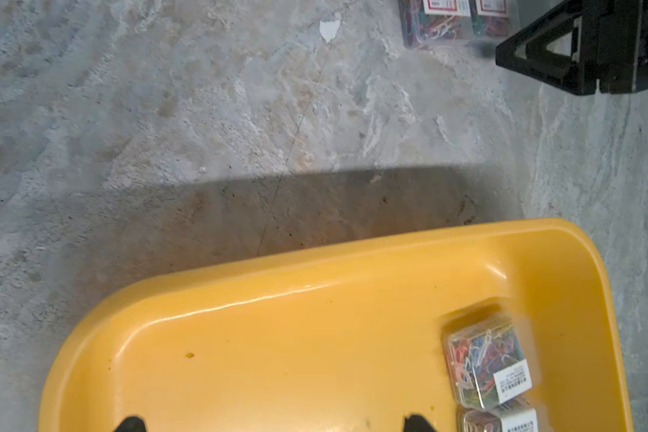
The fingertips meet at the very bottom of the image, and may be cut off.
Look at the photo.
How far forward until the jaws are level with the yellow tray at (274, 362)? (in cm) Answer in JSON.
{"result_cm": 12.2}

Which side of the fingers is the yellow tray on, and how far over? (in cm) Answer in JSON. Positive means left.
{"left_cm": -0.1}

